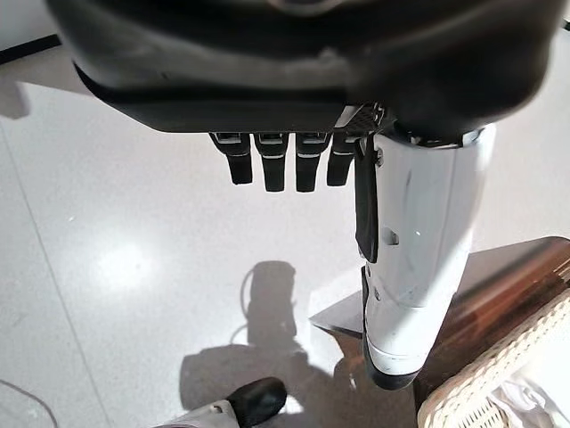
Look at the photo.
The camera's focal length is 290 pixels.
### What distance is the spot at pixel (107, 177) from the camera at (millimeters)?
about 629 mm

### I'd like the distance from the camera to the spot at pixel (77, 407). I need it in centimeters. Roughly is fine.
about 50 cm

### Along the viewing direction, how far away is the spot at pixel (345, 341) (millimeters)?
about 546 mm

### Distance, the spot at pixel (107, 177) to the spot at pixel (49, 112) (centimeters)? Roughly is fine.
about 23 cm

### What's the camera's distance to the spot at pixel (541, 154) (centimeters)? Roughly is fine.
about 64 cm

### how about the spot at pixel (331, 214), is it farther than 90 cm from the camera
no

